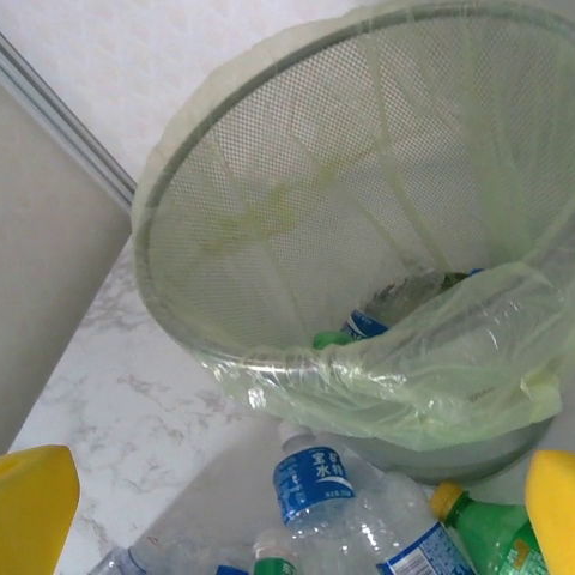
Would a sideways shift to the camera's right take the gripper away from or toward the yellow cap at x=449, y=491?
=> toward
Does the left half of the photo contain less or more of the yellow cap at x=449, y=491 than the right half?
=> less
